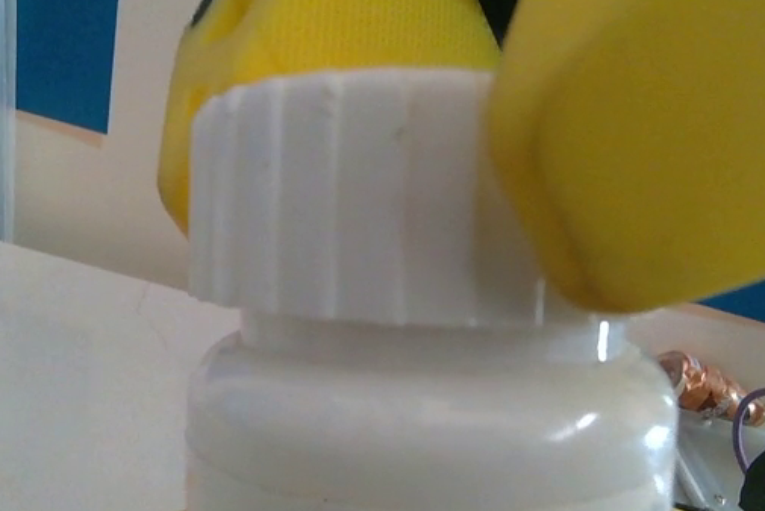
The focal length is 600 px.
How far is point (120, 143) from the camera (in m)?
0.636
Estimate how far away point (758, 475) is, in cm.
39.5
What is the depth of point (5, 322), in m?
0.506
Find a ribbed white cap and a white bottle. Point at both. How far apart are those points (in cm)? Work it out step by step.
Ribbed white cap: pixel (347, 202), depth ~ 4.2 cm
White bottle: pixel (430, 451), depth ~ 4.2 cm
Difference in the image plane ~ 1.8 cm
Depth difference = 4.2 - 4.2 = 0.0 cm
Straight-line distance = sqrt(difference in the image plane**2 + depth difference**2) = sqrt(1.8**2 + 0.0**2) = 1.8 cm
